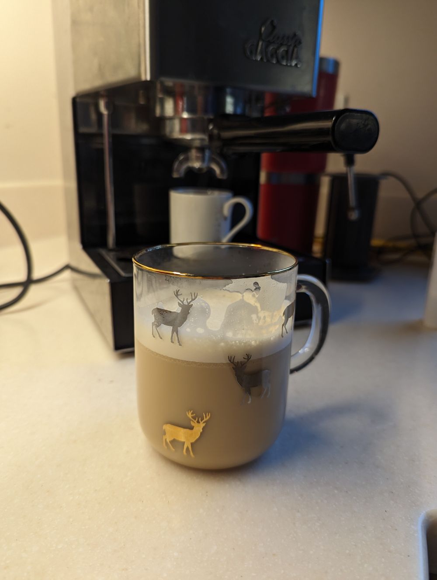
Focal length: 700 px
[INFO] range the black cylindrical container located at <350, 231> to the glass mug located at <219, 346>: 15.4 in.
[INFO] range the spot at pixel <345, 498> to the spot at pixel <139, 144>: 14.2 in.
[INFO] range the spot at pixel <259, 373> to the steam wand located at <352, 188>: 11.1 in.
[INFO] range the spot at pixel <391, 208> to the white espresso cup located at <204, 215>: 14.7 in.
[INFO] the white espresso cup located at <204, 215> z-depth: 23.1 in.
[INFO] the black cylindrical container located at <350, 231> depth estimate: 29.7 in.
